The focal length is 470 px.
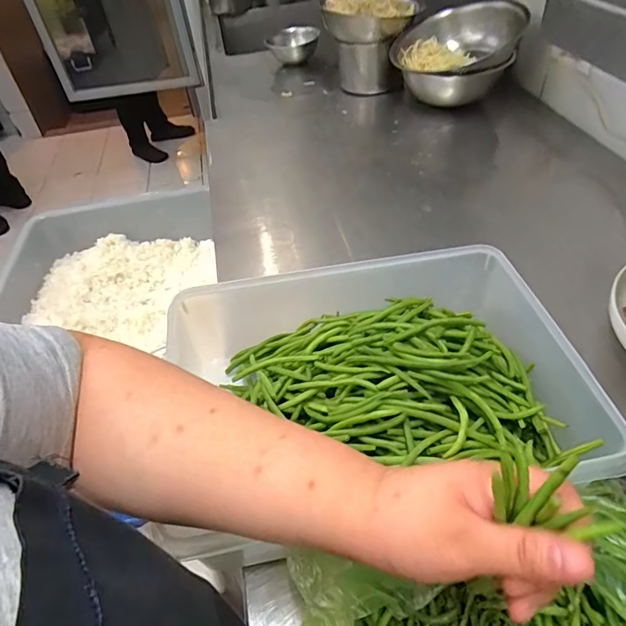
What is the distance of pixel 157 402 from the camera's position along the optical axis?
0.993 ft

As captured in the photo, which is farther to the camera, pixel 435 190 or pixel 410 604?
pixel 435 190

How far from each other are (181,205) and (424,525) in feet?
2.989

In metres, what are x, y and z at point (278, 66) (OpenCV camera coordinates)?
(-0.093, -0.669, 1.274)

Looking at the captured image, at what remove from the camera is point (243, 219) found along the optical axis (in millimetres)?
795

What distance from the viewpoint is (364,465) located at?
0.921 feet

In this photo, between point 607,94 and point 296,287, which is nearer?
point 296,287

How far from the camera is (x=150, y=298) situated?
100.2cm

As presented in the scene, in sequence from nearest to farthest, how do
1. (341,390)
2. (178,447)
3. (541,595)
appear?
1. (541,595)
2. (178,447)
3. (341,390)

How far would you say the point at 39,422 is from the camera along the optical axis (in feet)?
0.870

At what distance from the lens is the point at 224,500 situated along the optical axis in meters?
0.278

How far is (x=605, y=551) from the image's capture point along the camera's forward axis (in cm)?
30.7

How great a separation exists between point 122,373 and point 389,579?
23.8cm

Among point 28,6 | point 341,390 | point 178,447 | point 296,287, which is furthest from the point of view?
point 28,6

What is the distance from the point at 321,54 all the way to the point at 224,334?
1.037m

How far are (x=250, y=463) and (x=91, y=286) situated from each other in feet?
2.604

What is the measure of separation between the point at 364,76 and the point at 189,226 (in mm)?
537

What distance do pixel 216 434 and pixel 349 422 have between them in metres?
0.133

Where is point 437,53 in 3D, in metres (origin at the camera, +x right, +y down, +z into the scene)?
(0.263, -0.547, 0.990)

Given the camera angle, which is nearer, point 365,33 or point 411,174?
point 411,174

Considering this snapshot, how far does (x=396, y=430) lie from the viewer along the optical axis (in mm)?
387

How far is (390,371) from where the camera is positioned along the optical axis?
409mm

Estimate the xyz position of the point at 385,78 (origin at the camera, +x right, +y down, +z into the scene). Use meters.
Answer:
(0.163, -0.528, 1.054)
